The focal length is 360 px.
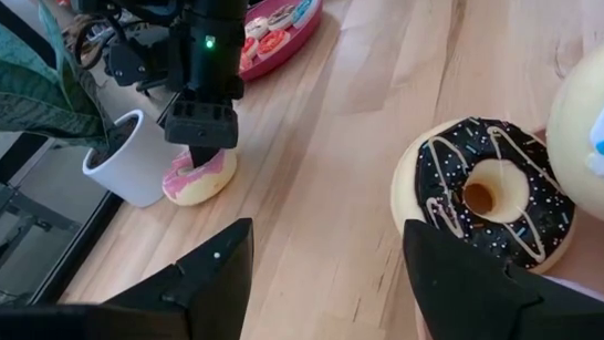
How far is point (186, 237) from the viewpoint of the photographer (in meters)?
0.351

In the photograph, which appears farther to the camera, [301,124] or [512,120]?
[301,124]

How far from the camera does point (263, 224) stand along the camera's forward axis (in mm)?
305

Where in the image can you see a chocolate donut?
(485,189)

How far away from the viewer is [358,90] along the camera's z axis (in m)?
0.351

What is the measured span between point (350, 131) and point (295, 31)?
0.754 feet

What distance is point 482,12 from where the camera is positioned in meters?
0.325

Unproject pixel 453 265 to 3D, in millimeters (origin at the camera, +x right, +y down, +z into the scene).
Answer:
(33, 21, 78)

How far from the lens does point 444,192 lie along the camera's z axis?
0.541ft

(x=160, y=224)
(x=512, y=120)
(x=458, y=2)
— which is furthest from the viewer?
(x=160, y=224)

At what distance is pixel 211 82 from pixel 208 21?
4.9 centimetres

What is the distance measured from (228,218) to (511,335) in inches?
11.58

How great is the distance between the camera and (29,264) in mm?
2479

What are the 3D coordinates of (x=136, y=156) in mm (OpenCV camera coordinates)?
(-181, -15, 390)

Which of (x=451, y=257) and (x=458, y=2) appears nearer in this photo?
(x=451, y=257)

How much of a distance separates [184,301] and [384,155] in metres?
0.239

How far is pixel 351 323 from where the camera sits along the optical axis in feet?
0.697

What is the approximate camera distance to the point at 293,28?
499mm
